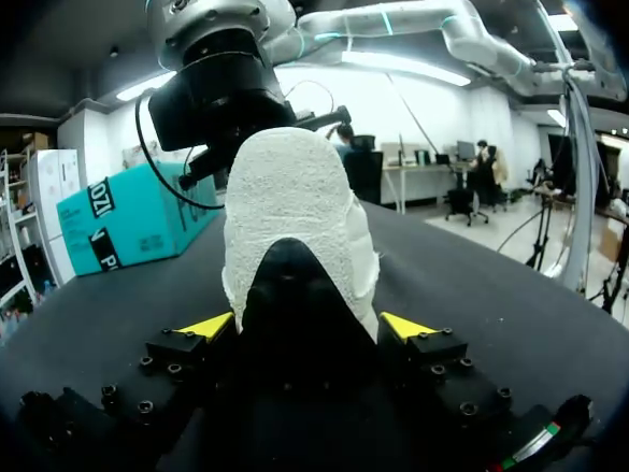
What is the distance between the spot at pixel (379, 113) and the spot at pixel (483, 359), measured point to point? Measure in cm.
around 378.7 centimeters
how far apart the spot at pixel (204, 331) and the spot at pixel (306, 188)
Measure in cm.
around 7.4 centimeters
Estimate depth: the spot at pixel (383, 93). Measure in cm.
around 306.1 centimeters
